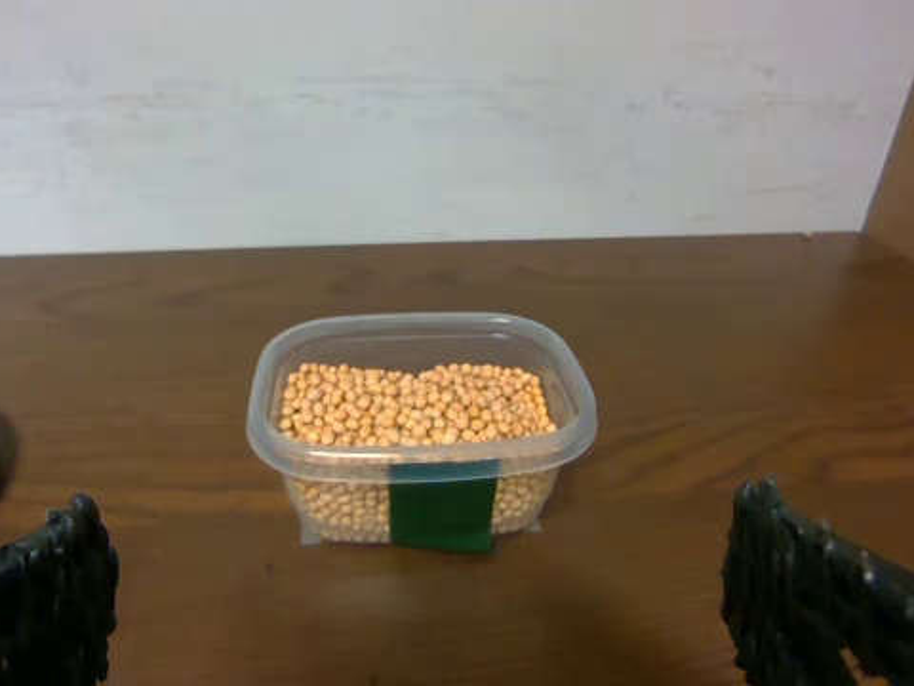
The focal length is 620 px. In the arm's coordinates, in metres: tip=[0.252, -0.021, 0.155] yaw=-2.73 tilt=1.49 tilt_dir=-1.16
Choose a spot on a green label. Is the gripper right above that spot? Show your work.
Green label: at (438, 507)
Spot straight below the gripper: below the picture
Error right in the picture ≈ 0.012 m
Error up in the picture ≈ 0.138 m
Picture right, in the arm's axes = (cos(yaw), sin(yaw)) = (cos(-2.73), sin(-2.73)) = (-0.916, -0.400)
Picture up, in the arm's axes = (-sin(yaw), cos(yaw)) = (0.400, -0.916)
Move = error right · picture right + error up · picture up = 0.012 · (-0.916, -0.400) + 0.138 · (0.400, -0.916) = (0.044, -0.131) m
Goal = tip + move = (0.252, -0.021) + (0.044, -0.131) = (0.296, -0.152) m
Length of the move = √(0.044² + (-0.131)²) = 0.138 m
Lined up (within 0.02 m)? 0.138 ≥ 0.02, so no
